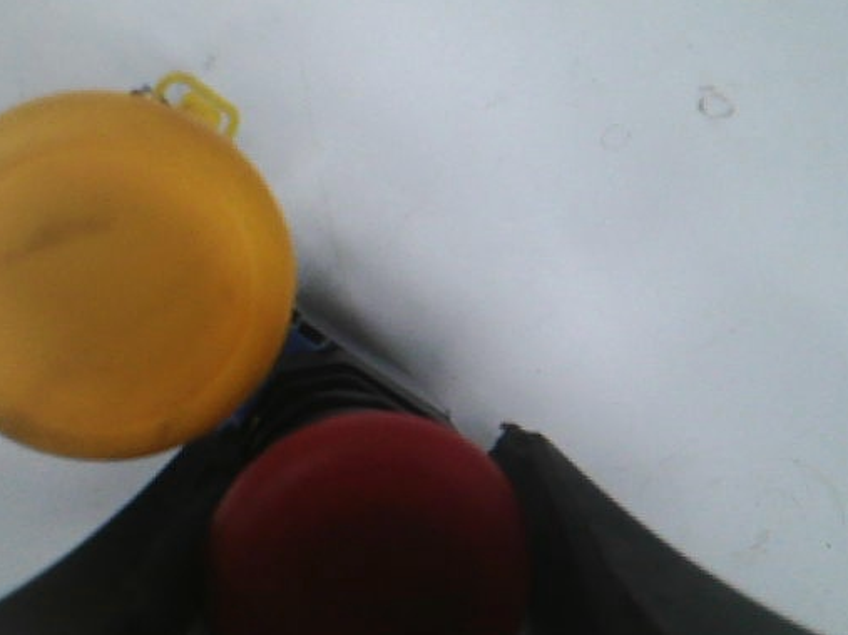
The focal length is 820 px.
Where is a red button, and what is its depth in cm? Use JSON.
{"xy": [368, 568], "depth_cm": 9.4}
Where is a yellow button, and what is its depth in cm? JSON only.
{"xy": [99, 271], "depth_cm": 8.1}
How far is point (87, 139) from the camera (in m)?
0.08
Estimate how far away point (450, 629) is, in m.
0.10
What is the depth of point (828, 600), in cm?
21.1
